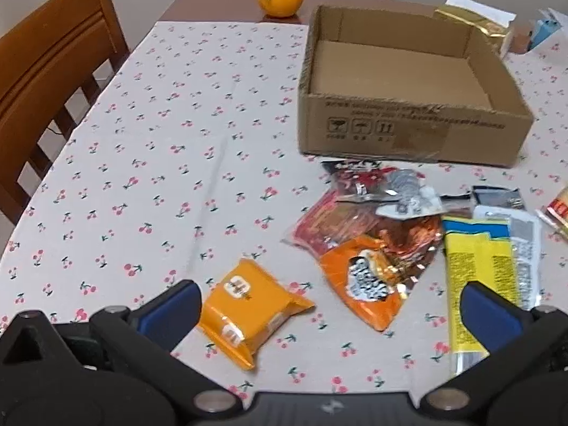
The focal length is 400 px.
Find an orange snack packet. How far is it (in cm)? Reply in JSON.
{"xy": [243, 311], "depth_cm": 27.4}
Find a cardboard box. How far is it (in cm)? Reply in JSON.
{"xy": [390, 85], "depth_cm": 50.8}
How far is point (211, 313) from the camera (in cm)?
27.0
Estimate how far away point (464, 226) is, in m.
0.352
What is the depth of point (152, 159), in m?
0.406
